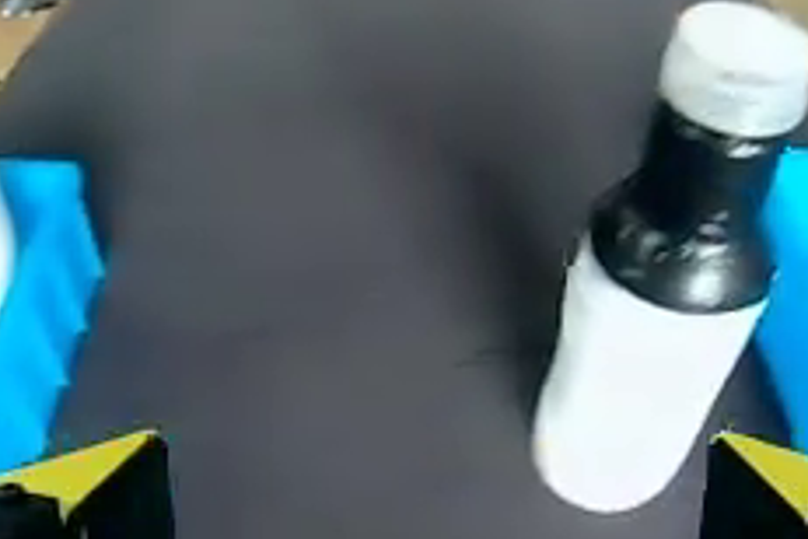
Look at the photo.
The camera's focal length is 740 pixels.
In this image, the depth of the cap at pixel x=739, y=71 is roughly 173mm.
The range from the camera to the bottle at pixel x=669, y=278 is 204mm.
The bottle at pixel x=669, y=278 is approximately 57mm in width.
